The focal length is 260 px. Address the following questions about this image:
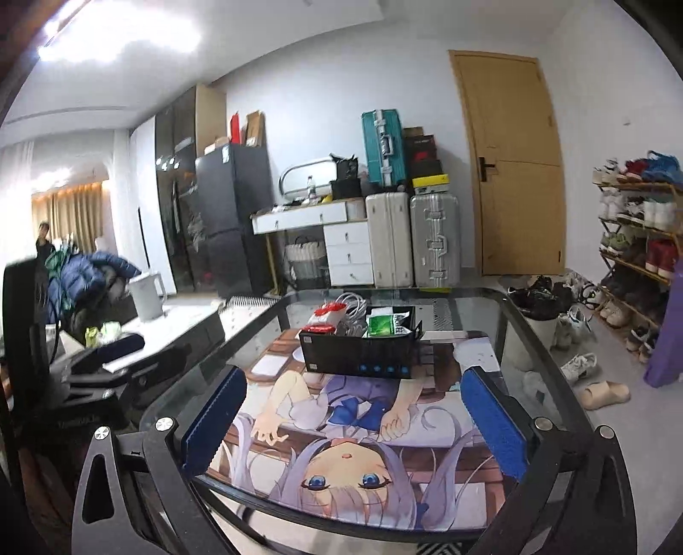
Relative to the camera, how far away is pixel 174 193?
2.19m

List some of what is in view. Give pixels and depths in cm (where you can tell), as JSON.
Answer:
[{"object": "floor", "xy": [617, 366]}, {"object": "red-and-white pack", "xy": [327, 318], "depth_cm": 39.3}]

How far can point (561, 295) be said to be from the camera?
4.323 ft

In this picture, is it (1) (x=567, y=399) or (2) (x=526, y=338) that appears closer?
(1) (x=567, y=399)

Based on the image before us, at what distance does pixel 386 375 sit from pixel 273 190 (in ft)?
8.10

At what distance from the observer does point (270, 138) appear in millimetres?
2205

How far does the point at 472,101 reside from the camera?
1.63m

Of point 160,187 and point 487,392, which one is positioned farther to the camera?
point 160,187

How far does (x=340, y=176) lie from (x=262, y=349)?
1624 millimetres

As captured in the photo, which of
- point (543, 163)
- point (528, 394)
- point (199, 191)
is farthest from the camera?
point (199, 191)

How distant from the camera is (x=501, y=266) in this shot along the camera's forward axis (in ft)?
6.91

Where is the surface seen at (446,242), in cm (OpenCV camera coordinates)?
(63.0, -36.7, 169.4)

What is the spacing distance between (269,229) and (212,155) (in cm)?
94.5

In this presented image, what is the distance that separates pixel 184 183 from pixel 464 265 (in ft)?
9.58

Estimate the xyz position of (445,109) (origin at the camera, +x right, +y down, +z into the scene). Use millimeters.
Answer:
(789, -1611, 1735)

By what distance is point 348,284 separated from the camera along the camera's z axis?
2.06 m

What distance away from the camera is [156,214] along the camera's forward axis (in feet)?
7.63

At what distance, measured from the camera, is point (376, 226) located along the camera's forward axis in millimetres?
1807
